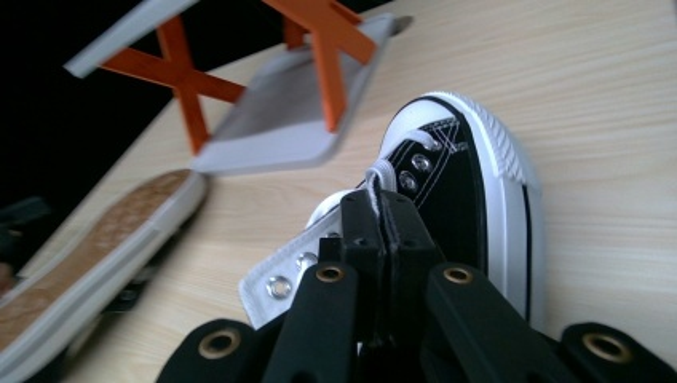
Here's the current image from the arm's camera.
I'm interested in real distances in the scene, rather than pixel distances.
Operator: How far is the spot at pixel column 607, row 211 away from the spot at pixel column 556, row 168?
Robot: Best guess: 1.5 inches.
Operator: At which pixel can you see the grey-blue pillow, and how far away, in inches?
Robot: I can't find the grey-blue pillow in this picture.
Operator: Does the camera see the spot at pixel column 414, row 302 from a shorter distance than the upright shoe at column 470, row 192?
Robot: yes
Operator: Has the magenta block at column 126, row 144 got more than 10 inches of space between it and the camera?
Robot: The camera can't see the magenta block from here.
Operator: Which is closer: the spot at pixel column 626, row 27, the spot at pixel column 441, row 299?
Robot: Should be the spot at pixel column 441, row 299.
